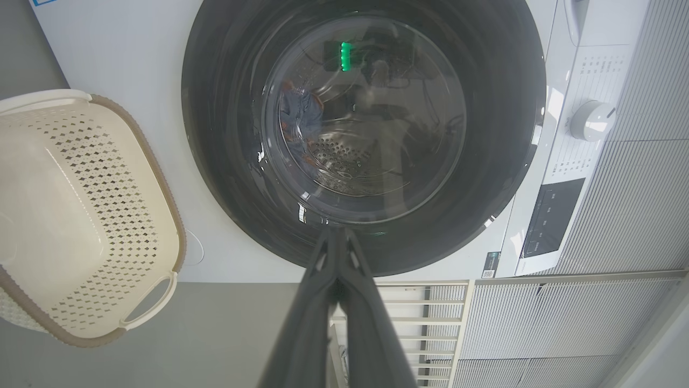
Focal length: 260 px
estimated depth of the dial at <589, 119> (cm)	35.4
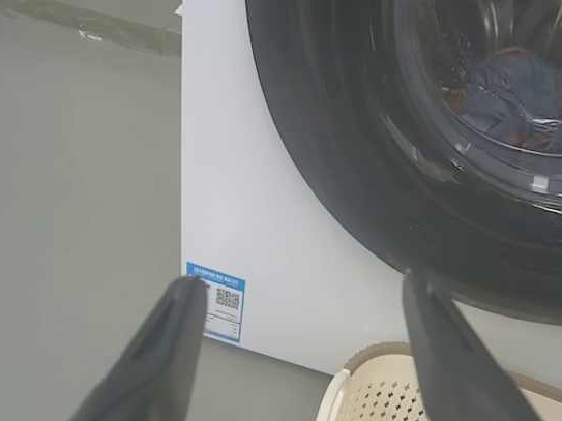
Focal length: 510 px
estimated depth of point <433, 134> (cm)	39.6
